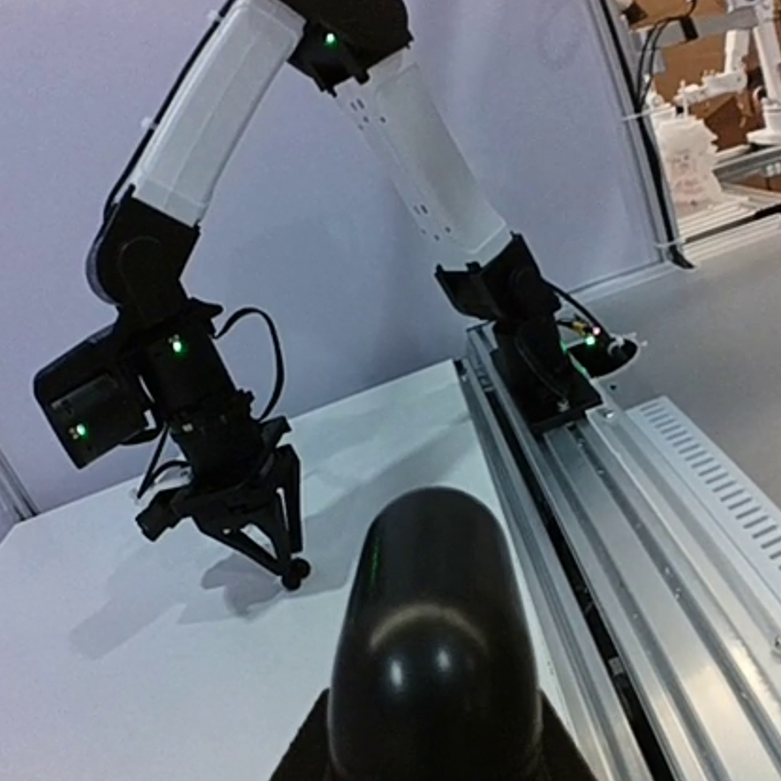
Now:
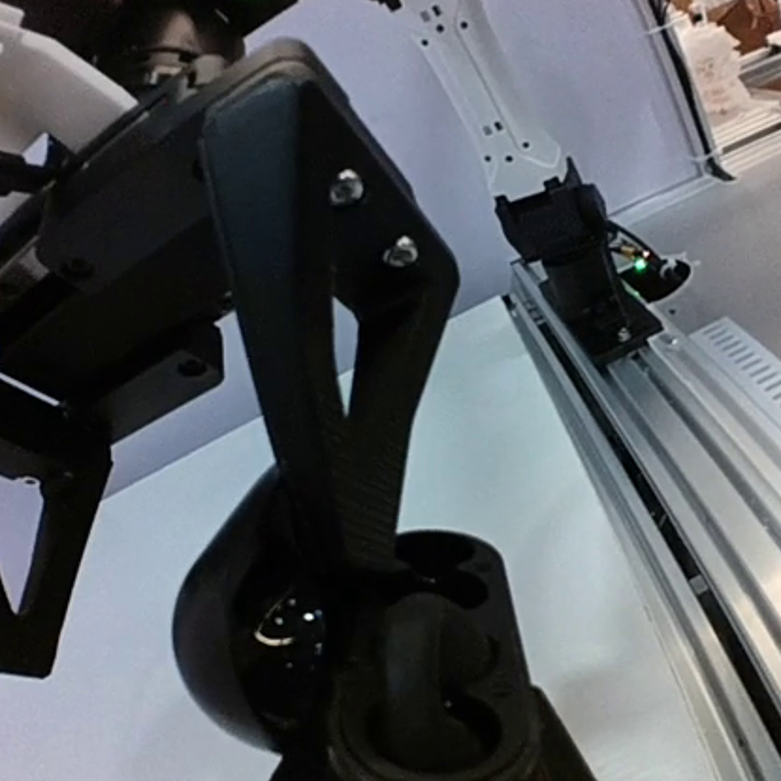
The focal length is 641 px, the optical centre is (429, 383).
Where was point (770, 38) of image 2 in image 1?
[750, 136]
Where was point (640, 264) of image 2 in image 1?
[590, 340]
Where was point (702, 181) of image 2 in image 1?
[663, 267]
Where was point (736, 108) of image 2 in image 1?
[707, 200]
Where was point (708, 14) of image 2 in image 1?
[690, 107]
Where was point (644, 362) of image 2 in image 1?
[579, 433]
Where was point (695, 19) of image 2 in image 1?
[678, 111]
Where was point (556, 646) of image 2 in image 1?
hidden
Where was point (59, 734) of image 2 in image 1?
out of view
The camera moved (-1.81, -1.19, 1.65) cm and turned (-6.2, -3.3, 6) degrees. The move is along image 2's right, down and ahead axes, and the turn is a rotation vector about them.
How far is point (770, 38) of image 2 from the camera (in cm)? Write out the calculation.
Same point in image 1: (750, 136)
Lens distortion: too large to triangulate
Estimated depth ≈ 108.0 cm
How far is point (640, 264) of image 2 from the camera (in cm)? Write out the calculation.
Same point in image 1: (590, 340)
Lens distortion: too large to triangulate
Estimated depth ≈ 60.8 cm
